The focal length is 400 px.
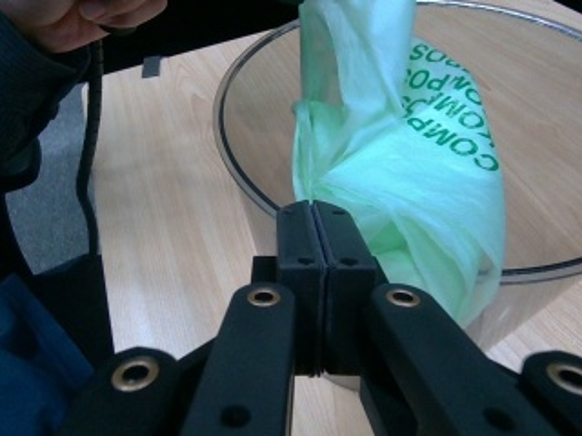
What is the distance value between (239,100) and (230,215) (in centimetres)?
16.7

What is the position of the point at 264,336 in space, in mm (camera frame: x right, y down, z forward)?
(-4, 18, 60)

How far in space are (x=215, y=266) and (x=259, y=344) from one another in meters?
0.244

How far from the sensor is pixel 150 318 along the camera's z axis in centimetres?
27.2

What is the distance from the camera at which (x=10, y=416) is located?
0.795 feet

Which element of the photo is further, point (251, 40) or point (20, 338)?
point (251, 40)

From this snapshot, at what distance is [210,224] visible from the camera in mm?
322

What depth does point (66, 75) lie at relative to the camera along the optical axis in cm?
22.8

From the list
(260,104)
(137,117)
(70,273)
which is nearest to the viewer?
(260,104)

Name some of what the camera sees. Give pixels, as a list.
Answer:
- cable [93, 137]
- container [250, 164]

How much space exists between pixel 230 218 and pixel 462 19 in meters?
0.210

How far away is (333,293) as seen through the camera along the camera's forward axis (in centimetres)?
7.6

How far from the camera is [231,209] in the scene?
33.1 cm

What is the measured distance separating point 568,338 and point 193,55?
473 mm

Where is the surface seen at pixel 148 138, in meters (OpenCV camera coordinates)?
(-0.146, -0.081, 0.395)

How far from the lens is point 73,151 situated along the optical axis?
1315mm

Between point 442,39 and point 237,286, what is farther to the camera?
point 237,286

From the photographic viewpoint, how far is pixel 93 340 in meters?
0.317
